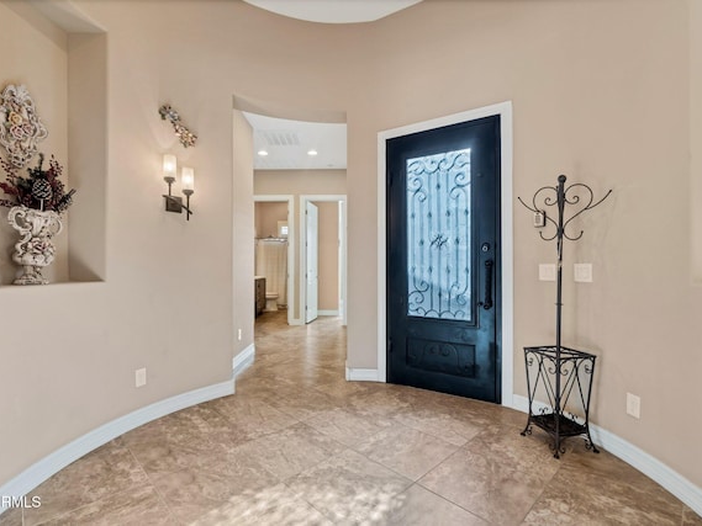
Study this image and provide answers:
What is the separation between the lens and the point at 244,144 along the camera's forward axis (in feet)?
13.2

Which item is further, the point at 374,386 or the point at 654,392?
the point at 374,386

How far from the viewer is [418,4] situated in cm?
304

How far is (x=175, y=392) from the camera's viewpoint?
8.96 ft

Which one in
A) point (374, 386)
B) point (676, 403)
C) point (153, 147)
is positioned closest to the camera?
point (676, 403)

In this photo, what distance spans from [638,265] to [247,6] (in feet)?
11.5

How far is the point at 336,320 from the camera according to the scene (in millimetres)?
6872

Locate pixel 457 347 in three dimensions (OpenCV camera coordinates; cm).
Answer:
(92, 74, 300)

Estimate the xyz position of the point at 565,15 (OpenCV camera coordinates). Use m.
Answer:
(1.48, -1.72, 2.38)

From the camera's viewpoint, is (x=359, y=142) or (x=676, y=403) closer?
(x=676, y=403)

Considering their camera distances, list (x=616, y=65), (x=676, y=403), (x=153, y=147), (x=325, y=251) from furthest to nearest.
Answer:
(x=325, y=251), (x=153, y=147), (x=616, y=65), (x=676, y=403)

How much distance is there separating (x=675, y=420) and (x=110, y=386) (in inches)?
131

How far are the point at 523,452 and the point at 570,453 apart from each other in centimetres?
29

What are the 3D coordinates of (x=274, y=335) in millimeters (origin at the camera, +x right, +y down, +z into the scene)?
(-1242, 1178, 5519)

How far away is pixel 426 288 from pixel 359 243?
0.78 m

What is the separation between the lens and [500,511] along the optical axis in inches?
63.2

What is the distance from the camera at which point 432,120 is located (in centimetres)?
305

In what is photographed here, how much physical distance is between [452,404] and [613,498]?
1206mm

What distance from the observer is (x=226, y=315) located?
3.12 m

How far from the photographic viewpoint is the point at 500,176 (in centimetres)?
276

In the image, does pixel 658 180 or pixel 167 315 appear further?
pixel 167 315

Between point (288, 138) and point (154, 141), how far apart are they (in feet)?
7.99

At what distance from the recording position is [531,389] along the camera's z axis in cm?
264
